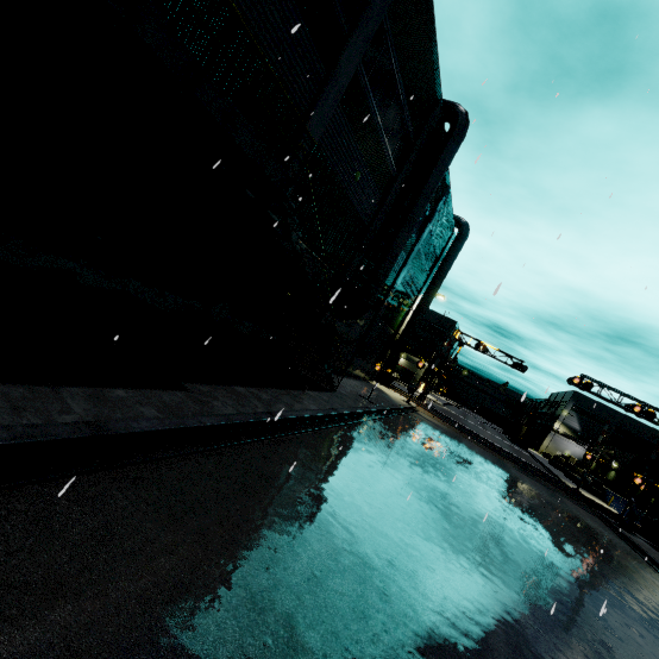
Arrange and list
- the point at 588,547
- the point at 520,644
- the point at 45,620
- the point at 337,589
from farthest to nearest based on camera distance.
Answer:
the point at 588,547 → the point at 520,644 → the point at 337,589 → the point at 45,620

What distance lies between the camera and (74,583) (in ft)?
10.2

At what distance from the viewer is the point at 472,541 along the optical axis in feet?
30.5

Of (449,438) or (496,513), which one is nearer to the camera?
(496,513)

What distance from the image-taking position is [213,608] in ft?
11.8

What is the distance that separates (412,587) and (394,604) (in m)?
0.82

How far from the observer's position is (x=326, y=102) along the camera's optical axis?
12.3 meters

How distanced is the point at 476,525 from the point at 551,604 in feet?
8.95

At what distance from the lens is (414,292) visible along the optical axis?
33049 mm

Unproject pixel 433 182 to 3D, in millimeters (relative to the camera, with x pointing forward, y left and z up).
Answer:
(20360, -5358, 7571)

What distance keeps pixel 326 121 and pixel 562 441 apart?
284 ft

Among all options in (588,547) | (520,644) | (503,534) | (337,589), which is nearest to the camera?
(337,589)

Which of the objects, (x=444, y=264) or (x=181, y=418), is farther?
(x=444, y=264)

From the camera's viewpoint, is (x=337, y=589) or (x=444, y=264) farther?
(x=444, y=264)

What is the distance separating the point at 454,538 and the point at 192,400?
6850 mm

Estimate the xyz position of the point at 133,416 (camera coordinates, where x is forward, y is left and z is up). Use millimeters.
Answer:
(5807, 3081, -1383)

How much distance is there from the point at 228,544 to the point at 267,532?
77 cm

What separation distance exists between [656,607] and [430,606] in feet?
40.7

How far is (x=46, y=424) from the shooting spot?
4.47m

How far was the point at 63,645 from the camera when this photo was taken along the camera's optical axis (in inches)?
103

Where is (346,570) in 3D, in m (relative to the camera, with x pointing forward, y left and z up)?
(5.38, -0.24, -3.50)

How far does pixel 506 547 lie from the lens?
10199mm

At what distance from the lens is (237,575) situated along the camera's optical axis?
13.7 feet
